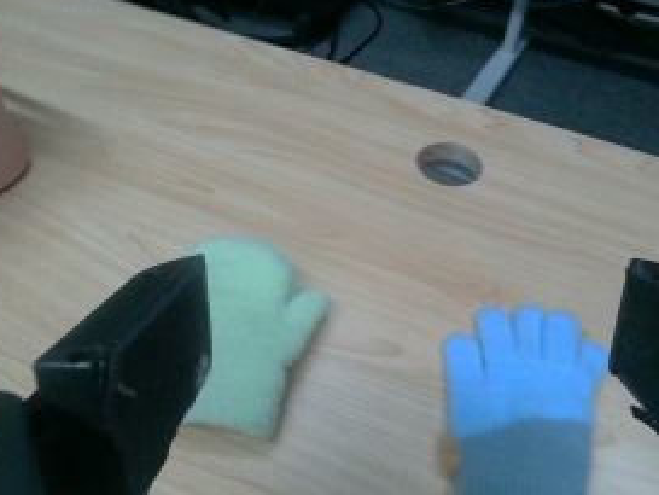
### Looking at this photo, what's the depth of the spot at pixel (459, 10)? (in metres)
roughly 1.822 metres

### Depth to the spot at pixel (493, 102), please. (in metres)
roughly 1.458 metres

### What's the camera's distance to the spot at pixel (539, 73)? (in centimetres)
roughly 156.0 centimetres

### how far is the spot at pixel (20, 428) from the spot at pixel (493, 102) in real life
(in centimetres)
roughly 154.5 centimetres

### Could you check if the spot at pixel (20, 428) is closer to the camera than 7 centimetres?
yes

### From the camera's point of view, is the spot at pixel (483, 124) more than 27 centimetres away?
yes

